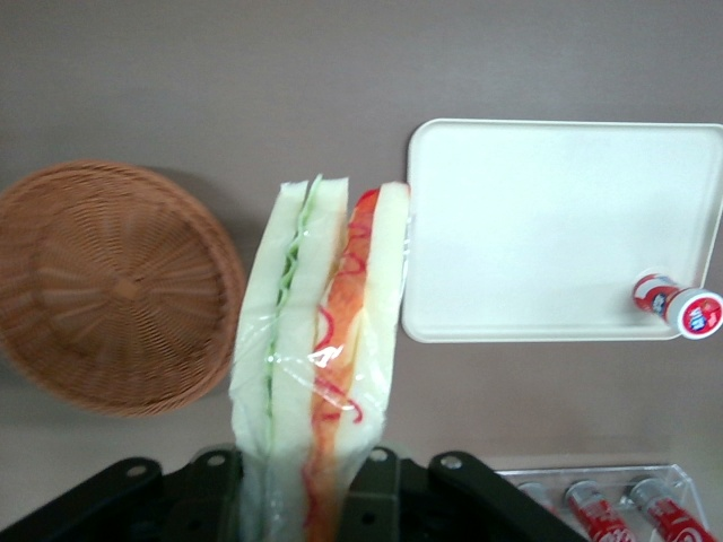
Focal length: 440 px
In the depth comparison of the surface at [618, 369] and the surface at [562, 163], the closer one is the surface at [562, 163].
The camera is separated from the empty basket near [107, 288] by 52.2cm.
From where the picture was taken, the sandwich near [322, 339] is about 13.4cm away.
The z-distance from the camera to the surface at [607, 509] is 59.1cm.
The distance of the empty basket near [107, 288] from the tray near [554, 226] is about 54.1cm.
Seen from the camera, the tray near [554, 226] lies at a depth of 52.7cm.
